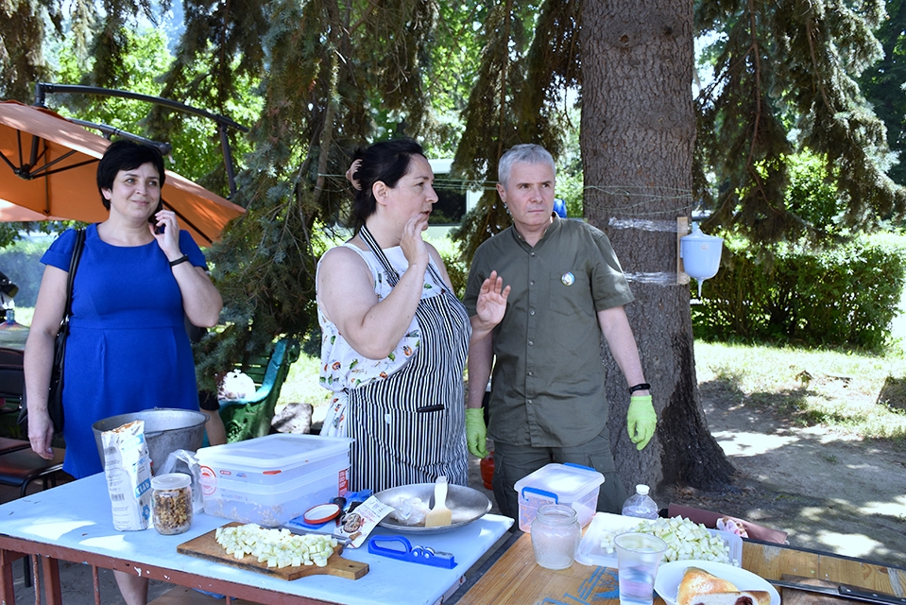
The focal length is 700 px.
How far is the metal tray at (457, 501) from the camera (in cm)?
189.6
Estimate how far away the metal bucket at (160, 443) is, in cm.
202.9
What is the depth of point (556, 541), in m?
1.633
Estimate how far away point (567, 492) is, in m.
1.860
